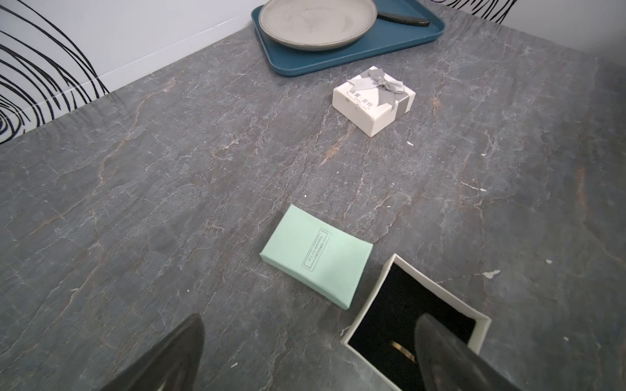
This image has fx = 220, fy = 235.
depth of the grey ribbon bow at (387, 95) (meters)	0.274
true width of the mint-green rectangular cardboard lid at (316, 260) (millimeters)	49
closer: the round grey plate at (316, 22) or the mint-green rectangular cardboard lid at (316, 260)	mint-green rectangular cardboard lid
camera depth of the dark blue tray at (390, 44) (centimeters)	35.2
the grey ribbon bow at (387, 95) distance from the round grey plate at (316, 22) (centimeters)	22.7
